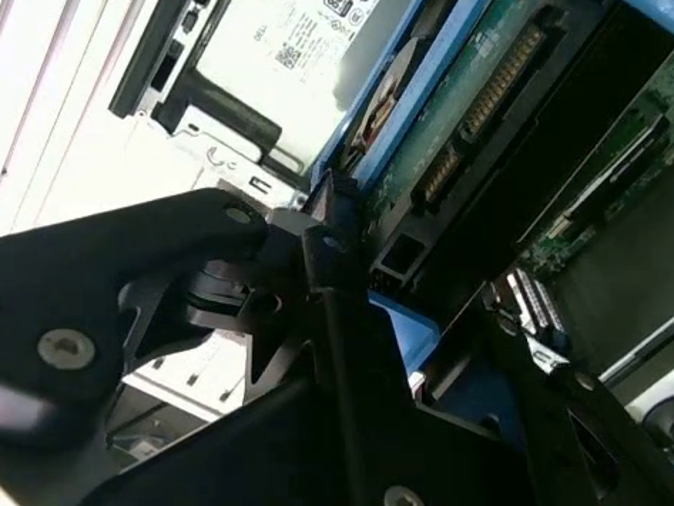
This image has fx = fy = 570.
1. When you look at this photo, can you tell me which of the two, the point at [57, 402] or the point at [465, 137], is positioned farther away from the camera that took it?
The point at [465, 137].
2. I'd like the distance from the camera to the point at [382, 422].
Approximately 0.074 m.
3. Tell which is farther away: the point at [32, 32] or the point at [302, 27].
The point at [32, 32].
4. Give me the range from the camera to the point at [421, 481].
Approximately 0.068 m.
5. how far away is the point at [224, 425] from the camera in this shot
Approximately 0.071 m.
